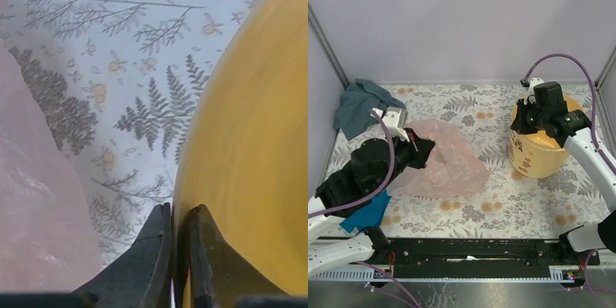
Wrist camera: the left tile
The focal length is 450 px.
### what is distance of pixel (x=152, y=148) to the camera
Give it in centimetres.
~38.7 cm

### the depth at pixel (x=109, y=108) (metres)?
~0.398 m

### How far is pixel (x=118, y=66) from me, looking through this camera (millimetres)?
~394 mm

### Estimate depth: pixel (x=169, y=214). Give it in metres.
~0.129 m

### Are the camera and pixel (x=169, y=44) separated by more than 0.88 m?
no

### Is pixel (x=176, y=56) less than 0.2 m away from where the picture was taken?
no

